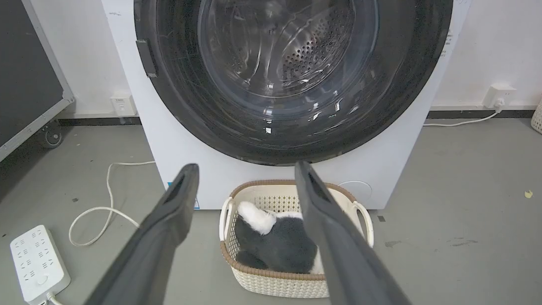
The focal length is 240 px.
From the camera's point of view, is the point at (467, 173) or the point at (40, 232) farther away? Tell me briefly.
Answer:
The point at (467, 173) is further.
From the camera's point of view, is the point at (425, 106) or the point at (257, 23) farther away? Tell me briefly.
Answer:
The point at (425, 106) is further.
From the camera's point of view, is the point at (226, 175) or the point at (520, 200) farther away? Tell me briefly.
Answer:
The point at (520, 200) is further.
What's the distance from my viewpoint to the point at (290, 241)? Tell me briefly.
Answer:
About 51.7 cm.
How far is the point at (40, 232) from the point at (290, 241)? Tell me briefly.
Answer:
71.6 cm
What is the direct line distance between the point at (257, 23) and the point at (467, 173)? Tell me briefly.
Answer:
Just about 88.6 cm.
